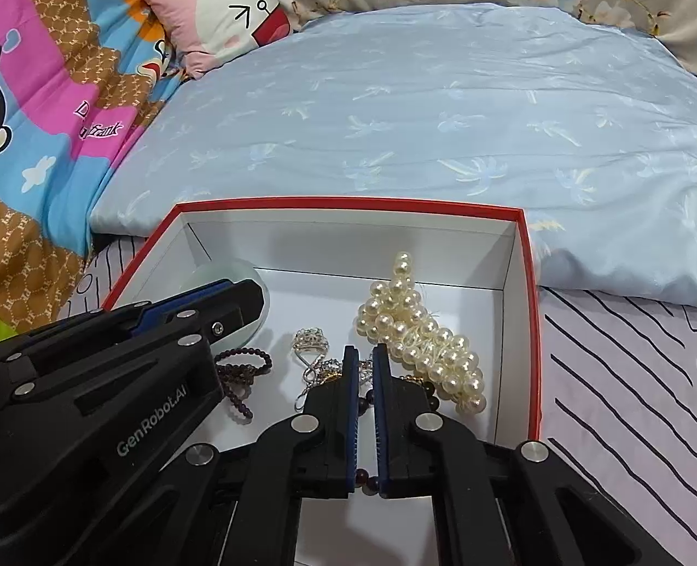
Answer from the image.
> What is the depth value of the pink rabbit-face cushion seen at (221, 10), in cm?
roughly 54.6 cm
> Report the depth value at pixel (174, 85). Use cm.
roughly 55.1 cm
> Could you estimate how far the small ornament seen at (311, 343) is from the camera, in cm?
roughly 19.8 cm
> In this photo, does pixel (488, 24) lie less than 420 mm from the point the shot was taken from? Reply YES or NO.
NO
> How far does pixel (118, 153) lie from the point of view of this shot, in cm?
roughly 37.4 cm
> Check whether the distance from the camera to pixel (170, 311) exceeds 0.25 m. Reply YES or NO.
NO
